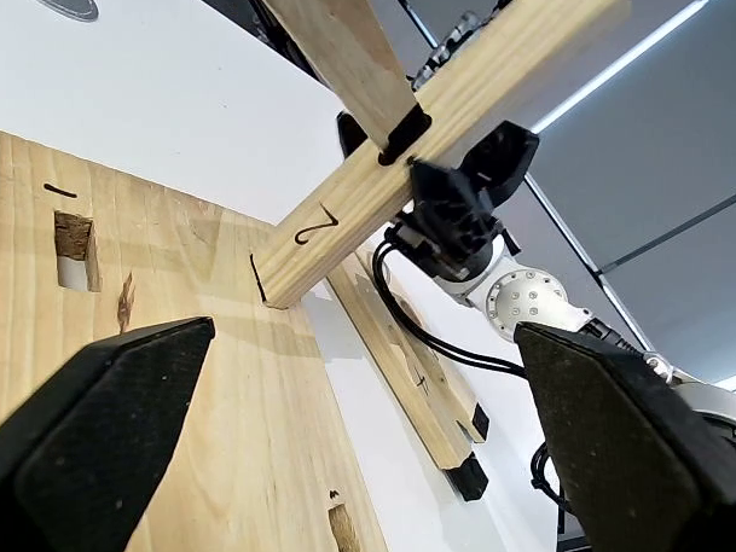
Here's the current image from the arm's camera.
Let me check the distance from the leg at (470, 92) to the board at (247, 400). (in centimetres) about 16.8 centimetres
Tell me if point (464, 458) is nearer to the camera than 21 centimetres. nope
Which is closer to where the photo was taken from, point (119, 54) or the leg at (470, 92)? the leg at (470, 92)
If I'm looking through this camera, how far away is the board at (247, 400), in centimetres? about 15.5 centimetres
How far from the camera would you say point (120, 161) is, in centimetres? about 21.6 centimetres
